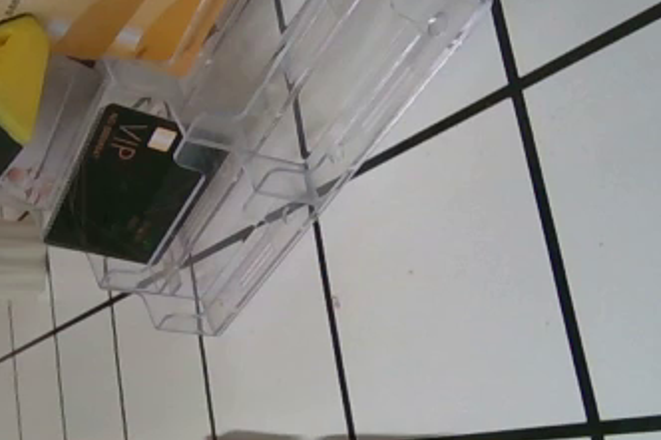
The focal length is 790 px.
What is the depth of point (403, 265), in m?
0.270
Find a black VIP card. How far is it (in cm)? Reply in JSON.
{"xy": [136, 180], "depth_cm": 32.4}
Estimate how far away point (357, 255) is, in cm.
29.0
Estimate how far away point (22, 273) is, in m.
0.564
